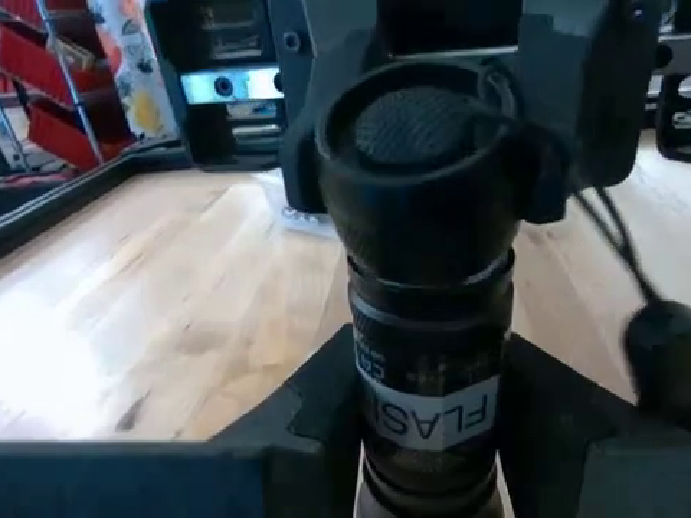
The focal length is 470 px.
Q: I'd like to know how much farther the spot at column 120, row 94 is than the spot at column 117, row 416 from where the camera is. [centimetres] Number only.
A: 215.0
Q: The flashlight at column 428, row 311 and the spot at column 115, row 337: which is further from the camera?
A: spot at column 115, row 337
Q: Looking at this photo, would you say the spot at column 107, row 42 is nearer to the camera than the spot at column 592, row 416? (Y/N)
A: N
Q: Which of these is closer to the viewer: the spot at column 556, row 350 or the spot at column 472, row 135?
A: spot at column 472, row 135
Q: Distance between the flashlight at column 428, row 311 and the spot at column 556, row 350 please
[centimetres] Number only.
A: 16.0
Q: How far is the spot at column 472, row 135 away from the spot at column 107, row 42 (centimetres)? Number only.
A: 266.0
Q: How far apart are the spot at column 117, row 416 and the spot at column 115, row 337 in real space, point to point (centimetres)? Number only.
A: 6.7
